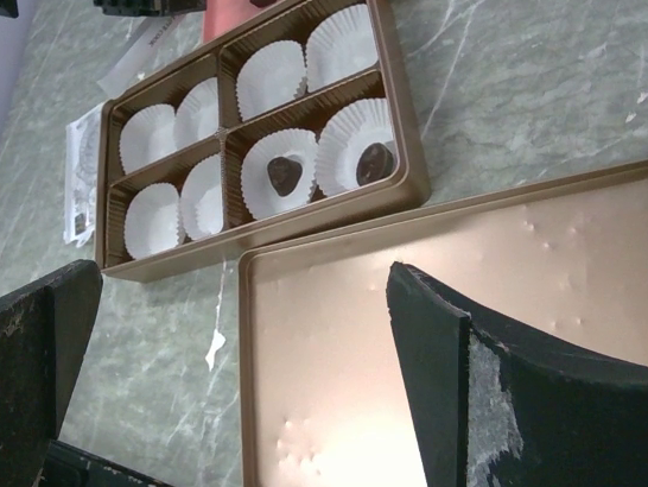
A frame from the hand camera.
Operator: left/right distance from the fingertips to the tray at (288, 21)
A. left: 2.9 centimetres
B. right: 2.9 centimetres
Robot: B. right: 2.9 centimetres
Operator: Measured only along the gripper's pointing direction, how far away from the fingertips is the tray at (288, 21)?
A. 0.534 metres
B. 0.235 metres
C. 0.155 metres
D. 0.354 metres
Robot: D. 0.354 metres
